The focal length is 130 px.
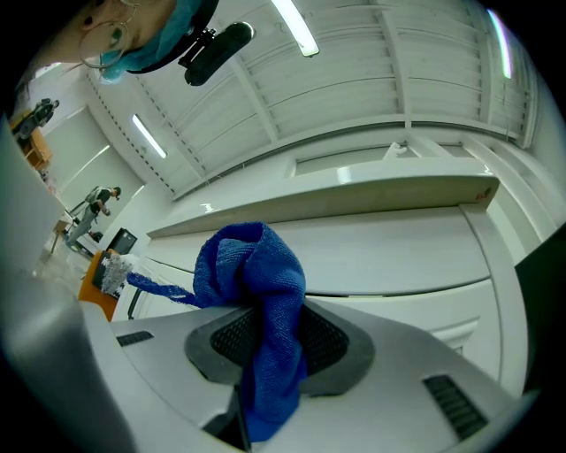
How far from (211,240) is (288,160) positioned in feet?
5.799

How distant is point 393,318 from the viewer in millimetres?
73

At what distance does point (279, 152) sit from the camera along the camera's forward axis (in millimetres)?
1953

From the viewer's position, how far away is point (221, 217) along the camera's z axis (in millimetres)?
214

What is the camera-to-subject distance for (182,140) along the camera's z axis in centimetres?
204.0

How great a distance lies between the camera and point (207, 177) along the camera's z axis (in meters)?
2.582

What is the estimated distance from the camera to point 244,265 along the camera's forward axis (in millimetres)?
82

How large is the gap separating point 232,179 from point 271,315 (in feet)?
7.796

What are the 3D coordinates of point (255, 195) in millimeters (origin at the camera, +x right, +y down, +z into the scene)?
(-40, -50, 184)

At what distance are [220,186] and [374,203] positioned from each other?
7.996ft

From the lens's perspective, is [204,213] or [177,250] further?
[177,250]

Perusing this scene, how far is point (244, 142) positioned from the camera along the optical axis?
1.993m

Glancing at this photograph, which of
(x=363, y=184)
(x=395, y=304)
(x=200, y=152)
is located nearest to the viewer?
(x=395, y=304)

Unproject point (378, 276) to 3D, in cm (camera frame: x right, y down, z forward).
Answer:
(8.2, 3.9, 9.8)

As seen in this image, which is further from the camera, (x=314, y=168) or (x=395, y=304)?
(x=314, y=168)

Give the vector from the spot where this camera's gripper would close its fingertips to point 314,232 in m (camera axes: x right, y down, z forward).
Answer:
(0.044, -0.052, 0.049)

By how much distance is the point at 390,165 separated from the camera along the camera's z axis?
4.56 inches

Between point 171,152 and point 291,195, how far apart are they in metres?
3.667

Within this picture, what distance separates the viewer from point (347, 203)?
141 mm

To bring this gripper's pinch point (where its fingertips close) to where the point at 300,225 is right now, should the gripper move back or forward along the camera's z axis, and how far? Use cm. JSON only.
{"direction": "forward", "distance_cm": 6.4}

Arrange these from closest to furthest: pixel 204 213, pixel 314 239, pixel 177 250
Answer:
pixel 314 239, pixel 204 213, pixel 177 250

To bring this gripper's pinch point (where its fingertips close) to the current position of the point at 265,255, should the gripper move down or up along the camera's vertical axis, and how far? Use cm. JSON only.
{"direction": "up", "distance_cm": 3.8}

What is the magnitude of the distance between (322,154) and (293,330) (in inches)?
80.32

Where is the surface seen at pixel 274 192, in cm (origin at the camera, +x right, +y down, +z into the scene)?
(-1.1, -5.0, 16.8)

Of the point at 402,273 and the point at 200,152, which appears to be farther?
the point at 200,152

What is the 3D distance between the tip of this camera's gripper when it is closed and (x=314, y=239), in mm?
74

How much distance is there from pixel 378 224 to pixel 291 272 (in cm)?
11.0
